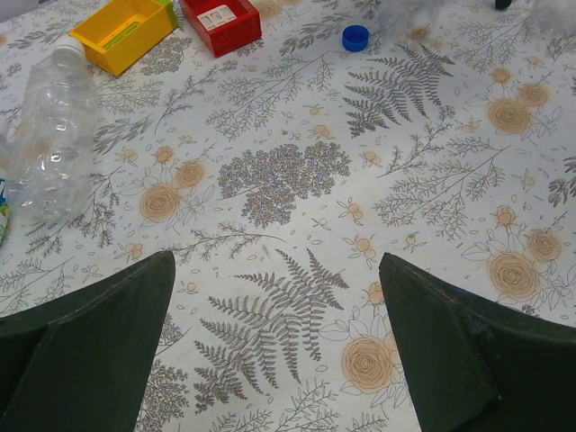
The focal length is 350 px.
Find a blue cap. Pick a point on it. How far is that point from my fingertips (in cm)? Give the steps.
Where the fingertips would meet: at (277, 262), depth ≈ 14.9 cm
Blue cap: at (355, 35), depth ≈ 40.8 cm
Forward = object depth - fingertip depth = 40.8 - 14.9 = 25.9 cm
Right of the fingertips ≈ 8.8 cm
Down from the fingertips ≈ -23.2 cm
Distance = √(forward² + right² + down²) = √(25.9² + 8.8² + (-23.2)²) = 35.9 cm
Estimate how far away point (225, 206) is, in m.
0.338
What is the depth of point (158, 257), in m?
0.137
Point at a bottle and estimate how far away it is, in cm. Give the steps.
Pixel: (50, 159)
Edge pixels: (19, 125), (93, 132)
Apparent span = √((93 - 19)² + (132 - 125)²) = 74 px
True span ≈ 7.8 cm
Depth = focal length × true span / apparent span = 350 × 7.8 / 74 = 36.9 cm
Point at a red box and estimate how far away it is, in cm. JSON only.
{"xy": [237, 33], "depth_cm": 40.5}
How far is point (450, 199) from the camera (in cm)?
32.8
